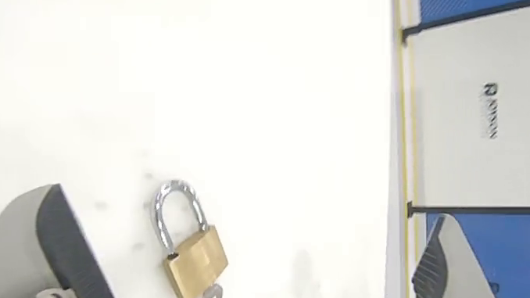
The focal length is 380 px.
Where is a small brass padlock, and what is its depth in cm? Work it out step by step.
Location: (194, 257)
Edge pixels: (166, 253), (218, 233)
Apparent span = sqrt((218 - 166)^2 + (253 - 233)^2) = 56 px
Actual span: about 4.0 cm
Depth = focal length * actual span / apparent span = 380 * 4.0 / 56 = 27.1 cm
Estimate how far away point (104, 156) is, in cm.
20.4
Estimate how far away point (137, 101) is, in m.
0.219
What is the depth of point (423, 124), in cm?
309.3
